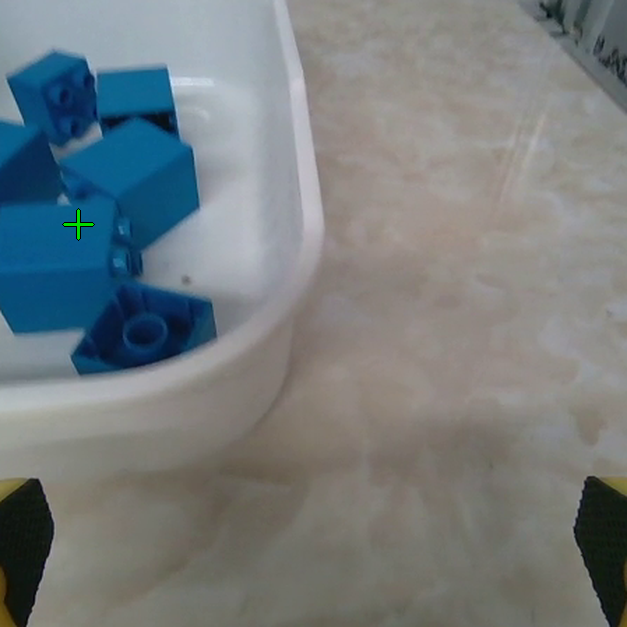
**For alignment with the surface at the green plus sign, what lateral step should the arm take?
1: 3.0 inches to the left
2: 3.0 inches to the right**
1

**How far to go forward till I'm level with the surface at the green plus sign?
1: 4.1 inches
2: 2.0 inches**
1

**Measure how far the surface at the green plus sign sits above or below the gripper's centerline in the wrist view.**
0.7 inches up

